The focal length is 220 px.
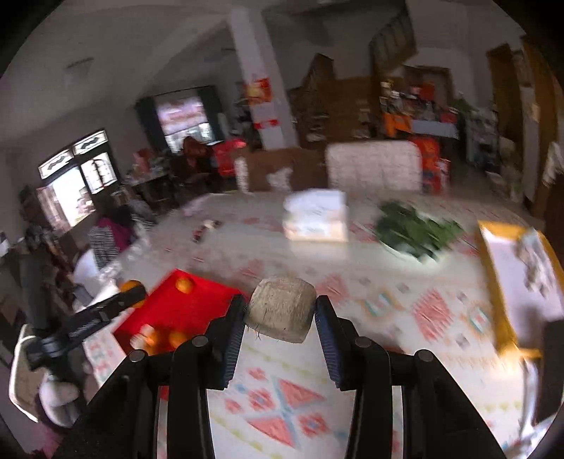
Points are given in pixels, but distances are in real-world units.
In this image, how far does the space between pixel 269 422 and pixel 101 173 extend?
18.593 ft

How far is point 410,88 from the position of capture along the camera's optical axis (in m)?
1.955

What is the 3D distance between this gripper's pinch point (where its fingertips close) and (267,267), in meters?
0.343

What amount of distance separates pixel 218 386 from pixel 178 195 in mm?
3993

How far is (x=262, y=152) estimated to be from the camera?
1028mm

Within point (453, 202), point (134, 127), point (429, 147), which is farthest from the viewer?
point (134, 127)

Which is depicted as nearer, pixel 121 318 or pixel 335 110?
pixel 121 318

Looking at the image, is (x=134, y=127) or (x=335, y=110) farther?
(x=134, y=127)

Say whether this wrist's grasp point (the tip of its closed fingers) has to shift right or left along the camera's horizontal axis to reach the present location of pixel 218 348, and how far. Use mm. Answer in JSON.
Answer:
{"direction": "left", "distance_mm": 24}

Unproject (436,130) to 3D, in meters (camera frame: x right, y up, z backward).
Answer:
(1.901, 1.365, -1.812)

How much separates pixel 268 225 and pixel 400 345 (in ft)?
1.555

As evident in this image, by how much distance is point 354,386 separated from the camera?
0.202 feet

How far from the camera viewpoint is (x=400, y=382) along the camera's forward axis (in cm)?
6.0

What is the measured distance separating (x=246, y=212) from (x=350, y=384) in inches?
28.38

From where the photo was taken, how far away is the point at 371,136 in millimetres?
2766

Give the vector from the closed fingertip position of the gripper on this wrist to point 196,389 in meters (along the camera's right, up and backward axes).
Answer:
(-0.027, -0.009, 0.076)

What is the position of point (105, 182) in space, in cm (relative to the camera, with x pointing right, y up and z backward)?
(-406.2, 143.5, -373.4)

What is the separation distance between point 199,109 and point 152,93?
64.54 inches

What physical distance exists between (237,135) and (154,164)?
185.8 cm

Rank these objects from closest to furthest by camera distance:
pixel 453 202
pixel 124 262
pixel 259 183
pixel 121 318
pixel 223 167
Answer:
pixel 121 318, pixel 453 202, pixel 124 262, pixel 259 183, pixel 223 167

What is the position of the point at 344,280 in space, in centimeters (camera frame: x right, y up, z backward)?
(12.2, -6.7, -38.2)

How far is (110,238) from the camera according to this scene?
0.985 meters

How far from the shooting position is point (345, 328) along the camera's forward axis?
8.5cm

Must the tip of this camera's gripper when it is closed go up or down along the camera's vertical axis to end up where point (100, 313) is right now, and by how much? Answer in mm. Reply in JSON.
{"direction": "down", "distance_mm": 31}

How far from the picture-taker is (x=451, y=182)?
6.571 ft

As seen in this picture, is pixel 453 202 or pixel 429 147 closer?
pixel 453 202

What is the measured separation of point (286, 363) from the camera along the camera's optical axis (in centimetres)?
27.7
